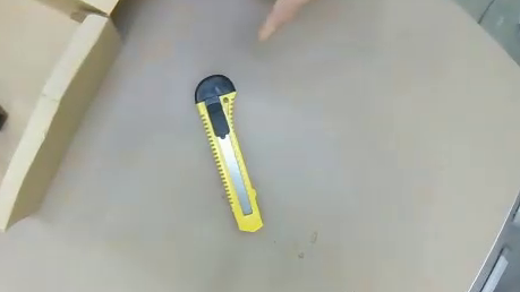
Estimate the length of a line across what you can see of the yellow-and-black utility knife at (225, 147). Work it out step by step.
Actual span: about 14.6 cm
Opposite edges: (211, 75), (243, 231)
Apparent span = sqrt((243 - 211)^2 + (231 - 75)^2) = 159 px
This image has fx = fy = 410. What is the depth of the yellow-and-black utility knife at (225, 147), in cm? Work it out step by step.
Depth = focal length * actual span / apparent span = 410 * 14.6 / 159 = 37.6 cm
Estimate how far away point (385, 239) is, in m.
0.40
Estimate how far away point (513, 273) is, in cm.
133.5
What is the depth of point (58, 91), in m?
0.27
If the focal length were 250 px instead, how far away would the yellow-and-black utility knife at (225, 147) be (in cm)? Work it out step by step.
Depth = focal length * actual span / apparent span = 250 * 14.6 / 159 = 23.0 cm
